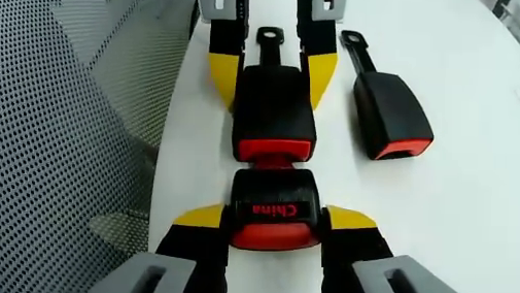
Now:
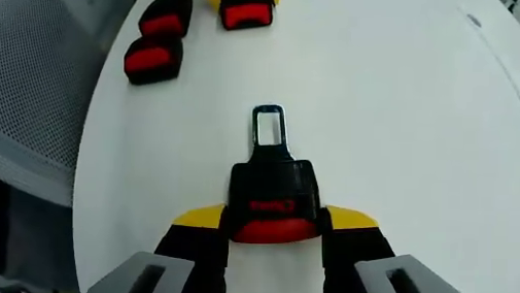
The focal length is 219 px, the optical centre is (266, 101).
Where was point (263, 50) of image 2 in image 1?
[403, 191]
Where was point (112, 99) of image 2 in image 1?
hidden
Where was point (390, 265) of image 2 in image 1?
on the gripper
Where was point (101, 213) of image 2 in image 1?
out of view
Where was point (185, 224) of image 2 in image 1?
on the gripper
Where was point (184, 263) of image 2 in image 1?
on the gripper
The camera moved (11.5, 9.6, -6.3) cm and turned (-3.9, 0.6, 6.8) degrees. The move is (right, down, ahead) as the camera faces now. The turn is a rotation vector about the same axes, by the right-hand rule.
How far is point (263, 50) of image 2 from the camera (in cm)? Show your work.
In image 1: (403, 191)
Lens distortion: too large to triangulate
Depth by eye ~ 20.3 cm
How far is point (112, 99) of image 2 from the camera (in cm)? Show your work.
In image 1: hidden, so can't triangulate
Depth by eye ~ 17.7 cm
